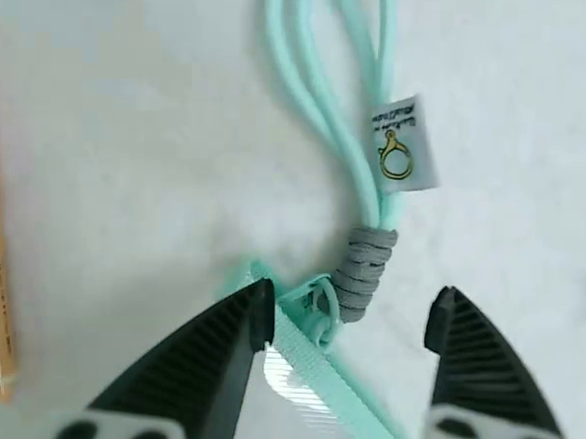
estimated depth of the spot at x=265, y=88: 6 inches
foreground pick, the spot at x=183, y=344 vs the spot at x=155, y=107: The spot at x=183, y=344
estimated 3D distance, the spot at x=432, y=7 to the spot at x=556, y=313: 5 inches
the spot at x=556, y=313 z-depth: 7 inches
the spot at x=176, y=241 range from camera: 7 inches
the spot at x=255, y=36 depth: 6 inches
viewer distance to the spot at x=432, y=7: 6 inches
